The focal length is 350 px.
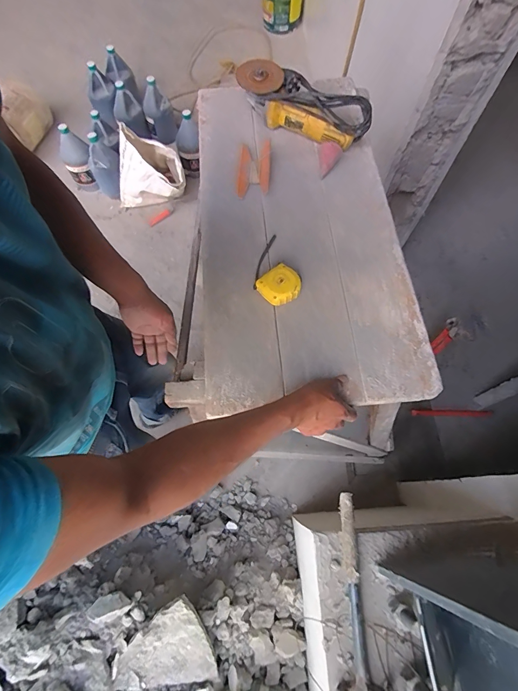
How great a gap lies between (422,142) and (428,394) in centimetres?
94.0

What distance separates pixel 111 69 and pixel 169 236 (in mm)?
975

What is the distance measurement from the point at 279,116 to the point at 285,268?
38.5cm

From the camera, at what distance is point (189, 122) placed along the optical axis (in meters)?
1.634

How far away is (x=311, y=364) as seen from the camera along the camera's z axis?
23.13 inches

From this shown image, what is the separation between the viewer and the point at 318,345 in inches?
23.63

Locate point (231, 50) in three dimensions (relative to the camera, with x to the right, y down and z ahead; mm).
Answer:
(-173, -1831, 2160)

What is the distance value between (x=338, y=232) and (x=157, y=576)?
107.9 cm

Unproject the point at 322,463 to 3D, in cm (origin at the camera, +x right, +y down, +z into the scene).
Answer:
(24.0, 44.3, 130.6)

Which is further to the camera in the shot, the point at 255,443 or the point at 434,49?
the point at 434,49

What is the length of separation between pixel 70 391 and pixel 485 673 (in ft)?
2.251

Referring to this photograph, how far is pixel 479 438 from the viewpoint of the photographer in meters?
1.387

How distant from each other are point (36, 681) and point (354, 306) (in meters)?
1.155

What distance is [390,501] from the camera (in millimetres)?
1220

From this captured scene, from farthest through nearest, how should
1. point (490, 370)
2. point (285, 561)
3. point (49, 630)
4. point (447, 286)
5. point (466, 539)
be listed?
1. point (447, 286)
2. point (490, 370)
3. point (285, 561)
4. point (49, 630)
5. point (466, 539)

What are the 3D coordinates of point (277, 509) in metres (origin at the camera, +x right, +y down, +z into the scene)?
(0.064, 0.578, 1.227)

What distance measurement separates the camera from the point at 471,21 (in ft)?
2.666

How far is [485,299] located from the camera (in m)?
1.555

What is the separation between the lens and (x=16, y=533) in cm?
20.7

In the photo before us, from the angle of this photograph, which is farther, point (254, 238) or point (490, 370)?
point (490, 370)

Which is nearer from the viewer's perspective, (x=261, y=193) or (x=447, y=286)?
(x=261, y=193)

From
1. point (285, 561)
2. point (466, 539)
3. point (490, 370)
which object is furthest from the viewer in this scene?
point (490, 370)

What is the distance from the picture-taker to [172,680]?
88.4cm
